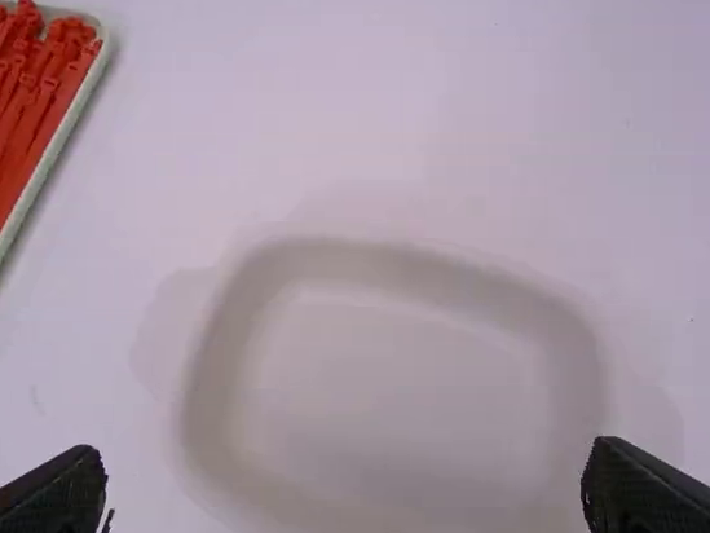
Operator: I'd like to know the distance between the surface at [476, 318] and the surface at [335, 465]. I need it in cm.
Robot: Around 10 centimeters, point to point.
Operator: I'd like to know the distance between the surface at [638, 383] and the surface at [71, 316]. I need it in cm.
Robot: Around 30 centimeters, point to point.
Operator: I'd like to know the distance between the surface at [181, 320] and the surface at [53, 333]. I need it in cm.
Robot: Around 10 centimeters, point to point.
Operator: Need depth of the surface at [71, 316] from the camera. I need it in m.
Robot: Looks like 0.28 meters.
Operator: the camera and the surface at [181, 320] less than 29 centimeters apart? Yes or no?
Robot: yes
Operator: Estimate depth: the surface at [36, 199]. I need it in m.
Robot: Approximately 0.31 meters.
